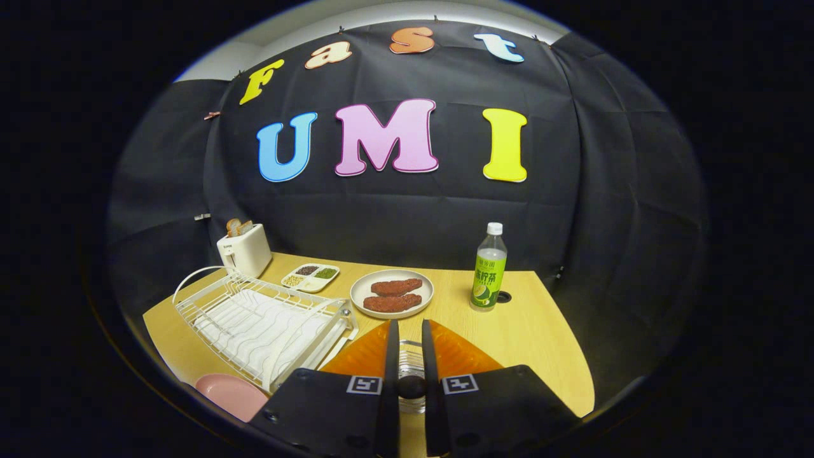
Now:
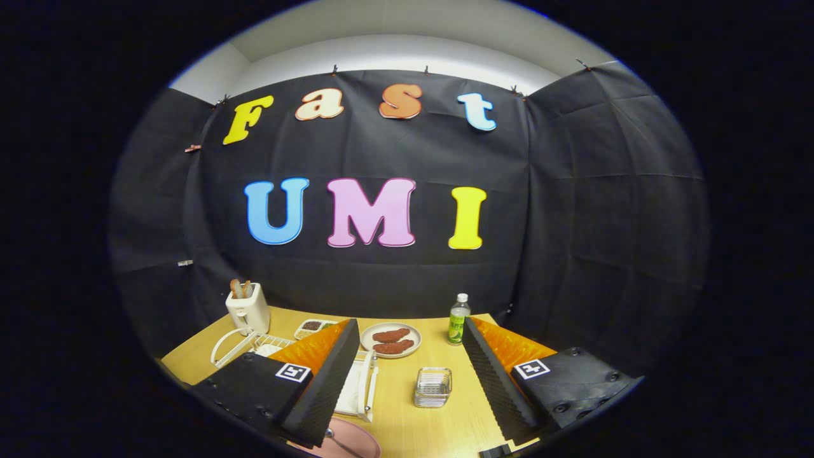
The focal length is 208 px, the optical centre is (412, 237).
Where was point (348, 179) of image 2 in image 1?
[357, 105]
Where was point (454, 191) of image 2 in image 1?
[485, 112]
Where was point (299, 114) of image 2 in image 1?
[308, 65]
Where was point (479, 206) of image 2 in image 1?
[519, 131]
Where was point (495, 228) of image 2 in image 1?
[541, 162]
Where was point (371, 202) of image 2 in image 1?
[384, 124]
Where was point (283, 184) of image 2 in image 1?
[292, 122]
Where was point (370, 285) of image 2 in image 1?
[383, 224]
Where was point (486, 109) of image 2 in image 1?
[508, 46]
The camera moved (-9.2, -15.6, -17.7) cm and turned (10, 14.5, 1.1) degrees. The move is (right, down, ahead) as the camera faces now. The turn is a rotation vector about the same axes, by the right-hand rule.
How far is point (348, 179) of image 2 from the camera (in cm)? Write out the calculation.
Same point in image 1: (357, 105)
Lens distortion: too large to triangulate
Depth by eye: about 76.1 cm
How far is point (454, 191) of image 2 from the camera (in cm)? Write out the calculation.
Same point in image 1: (485, 112)
Lens distortion: too large to triangulate
Depth by eye: about 83.6 cm
